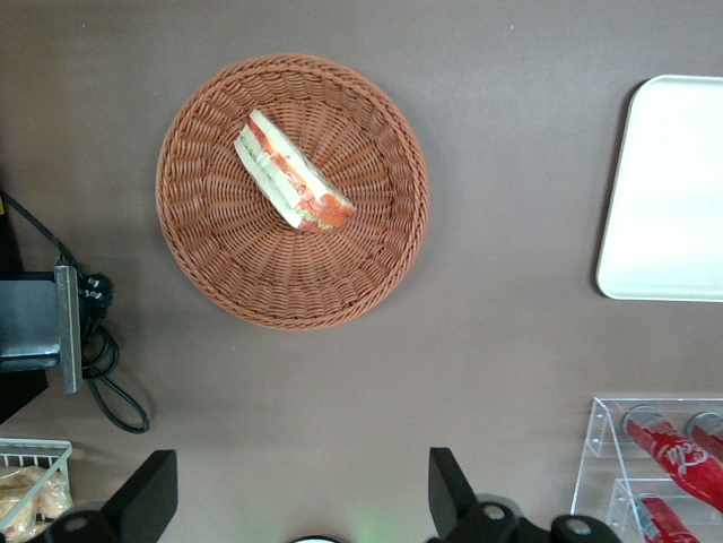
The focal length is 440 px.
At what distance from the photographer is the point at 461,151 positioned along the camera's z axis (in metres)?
0.518

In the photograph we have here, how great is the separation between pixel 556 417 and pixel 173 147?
596 mm

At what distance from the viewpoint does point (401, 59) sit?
49.0 centimetres

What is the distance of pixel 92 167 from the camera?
50.9 cm

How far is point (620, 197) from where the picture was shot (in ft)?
1.749

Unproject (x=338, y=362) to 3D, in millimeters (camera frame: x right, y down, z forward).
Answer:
(-35, 114, 585)

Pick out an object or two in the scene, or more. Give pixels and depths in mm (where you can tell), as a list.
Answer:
- basket (294, 283): 541 mm
- tray (667, 191): 532 mm
- sandwich (293, 170): 419 mm
- cable (105, 343)

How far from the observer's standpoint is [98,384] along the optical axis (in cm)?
57.8

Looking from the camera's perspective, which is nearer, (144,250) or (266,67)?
(266,67)

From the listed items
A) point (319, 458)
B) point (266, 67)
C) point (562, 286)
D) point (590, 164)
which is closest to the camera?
point (266, 67)

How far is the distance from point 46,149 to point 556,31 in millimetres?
595

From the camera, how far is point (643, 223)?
1.778 feet

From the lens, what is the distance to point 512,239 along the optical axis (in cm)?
54.7

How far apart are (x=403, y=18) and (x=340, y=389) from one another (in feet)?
1.502

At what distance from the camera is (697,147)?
0.520 metres

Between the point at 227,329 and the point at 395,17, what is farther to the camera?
the point at 227,329

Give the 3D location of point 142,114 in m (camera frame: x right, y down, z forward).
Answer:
(-0.253, -0.185, 0.496)

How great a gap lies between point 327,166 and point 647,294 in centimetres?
44.3
